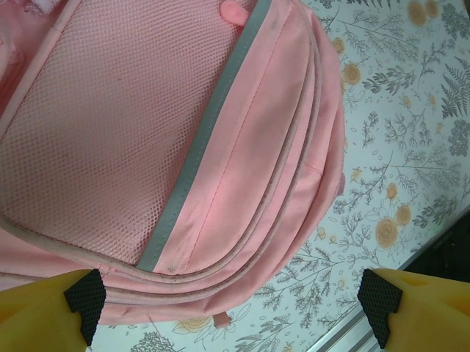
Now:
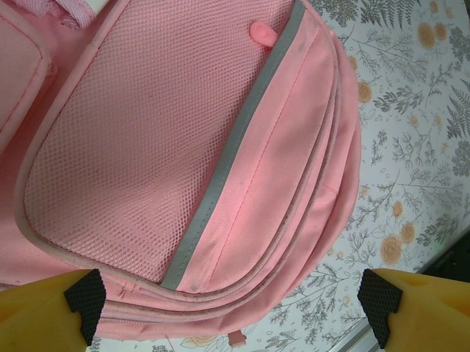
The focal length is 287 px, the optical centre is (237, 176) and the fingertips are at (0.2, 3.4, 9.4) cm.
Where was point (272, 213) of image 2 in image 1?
[251, 192]
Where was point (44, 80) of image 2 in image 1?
[7, 66]
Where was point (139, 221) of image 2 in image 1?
[113, 204]
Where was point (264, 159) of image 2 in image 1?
[241, 139]
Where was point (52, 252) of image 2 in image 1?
[23, 236]
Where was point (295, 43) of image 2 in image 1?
[267, 20]
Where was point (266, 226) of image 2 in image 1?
[245, 205]
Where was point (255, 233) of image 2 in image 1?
[234, 213]
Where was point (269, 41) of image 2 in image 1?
[240, 20]
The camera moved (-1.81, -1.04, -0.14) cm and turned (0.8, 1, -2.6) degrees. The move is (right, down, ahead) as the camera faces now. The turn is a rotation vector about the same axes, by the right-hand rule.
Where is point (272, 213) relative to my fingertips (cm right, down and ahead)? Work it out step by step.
Same point in image 1: (251, 192)
Lens distortion: small
Corrected for the turn = (251, 192) rotated by (-0.8, -1, 2.6) degrees = (245, 197)
Parallax in x = 245 - 272 = -27 px
Pixels from centre = 245 - 237 = 8 px
Depth = (focal length × move right - pixels from centre × move ahead) / parallax = (287 × (-1.81) - 8 × (-0.14)) / (-27) = (-519.47 - (-1.12)) / (-27) = -518.35 / (-27) = 19.2 cm
Right of the camera = (x - centre x) × depth / focal length = (272 - 237) × 19.2 / 287 = 2.3 cm
Down from the camera = (y - centre y) × depth / focal length = (213 - 176) × 19.2 / 287 = 2.5 cm
From the fingertips = (right, down, depth) - fingertips = (2.3, 2.5, 19.2) - (0.2, 3.4, 9.4) = (2.1, -0.9, 9.8) cm
Would closing now pinch that exact spot? no
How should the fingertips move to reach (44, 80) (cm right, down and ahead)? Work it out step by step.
Same point in image 1: (7, 66)
Lens distortion: small
Corrected for the turn = (7, 66) rotated by (-0.8, -1, 2.6) degrees = (5, 59)
Parallax in x = 5 - 44 = -39 px
Pixels from centre = 5 - 237 = -232 px
Depth = (focal length × move right - pixels from centre × move ahead) / parallax = (287 × (-1.81) - (-232) × (-0.14)) / (-39) = (-519.47 - 32.48) / (-39) = -551.95 / (-39) = 14.2 cm
Right of the camera ≈ -9.7 cm
Down from the camera ≈ -4.8 cm
From the fingertips = (right, down, depth) - fingertips = (-9.7, -4.8, 14.2) - (0.2, 3.4, 9.4) = (-9.9, -8.2, 4.8) cm
Would closing now pinch that exact spot? no
